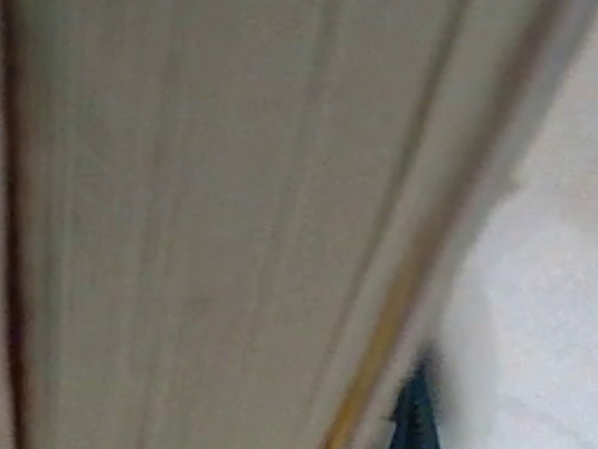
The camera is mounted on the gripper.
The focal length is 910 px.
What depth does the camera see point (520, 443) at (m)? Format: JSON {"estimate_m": 0.257}
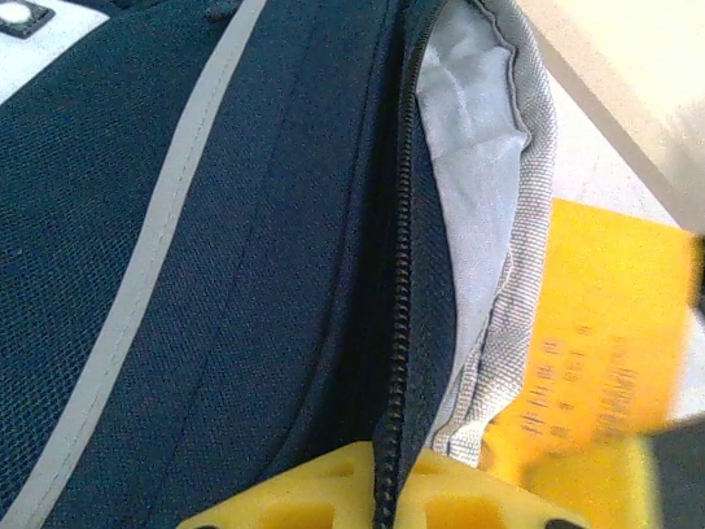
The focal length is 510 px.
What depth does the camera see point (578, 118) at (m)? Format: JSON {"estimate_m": 0.470}
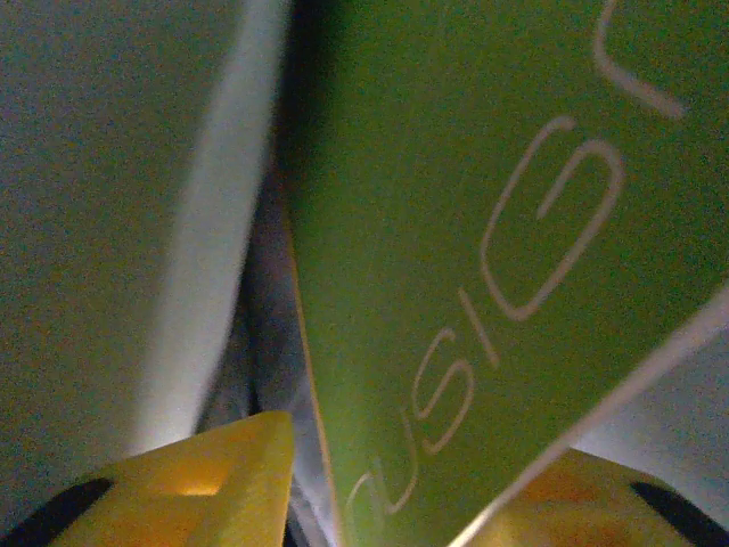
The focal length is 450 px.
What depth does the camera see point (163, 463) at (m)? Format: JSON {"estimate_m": 0.070}
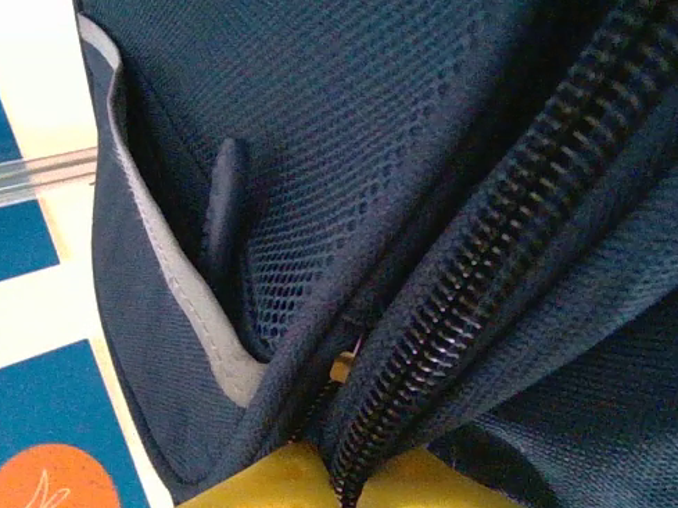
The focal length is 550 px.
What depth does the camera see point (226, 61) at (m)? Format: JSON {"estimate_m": 0.116}
